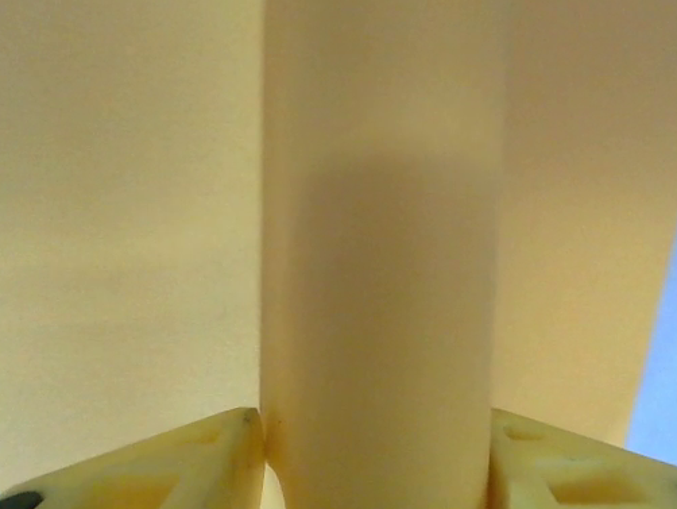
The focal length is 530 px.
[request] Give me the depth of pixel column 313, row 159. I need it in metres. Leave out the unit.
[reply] 0.092
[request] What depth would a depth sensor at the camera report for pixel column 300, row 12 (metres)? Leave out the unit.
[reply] 0.087
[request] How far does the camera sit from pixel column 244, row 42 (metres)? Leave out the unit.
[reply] 0.087
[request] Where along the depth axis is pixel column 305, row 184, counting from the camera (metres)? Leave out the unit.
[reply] 0.093
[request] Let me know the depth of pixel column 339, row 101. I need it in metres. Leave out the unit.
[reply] 0.090
